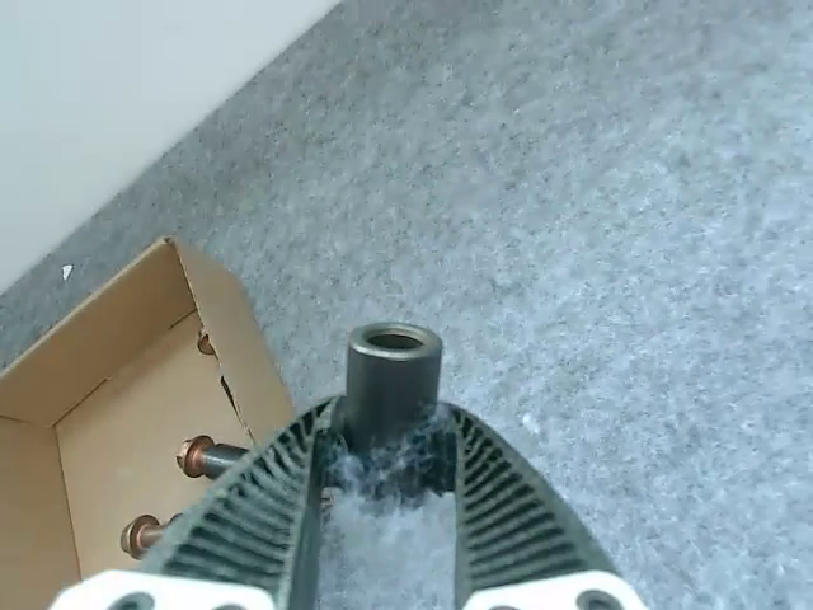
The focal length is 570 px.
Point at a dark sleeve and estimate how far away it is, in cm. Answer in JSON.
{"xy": [393, 370], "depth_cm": 10.7}
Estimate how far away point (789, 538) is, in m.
0.187
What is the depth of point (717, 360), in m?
0.215
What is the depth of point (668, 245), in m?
0.237
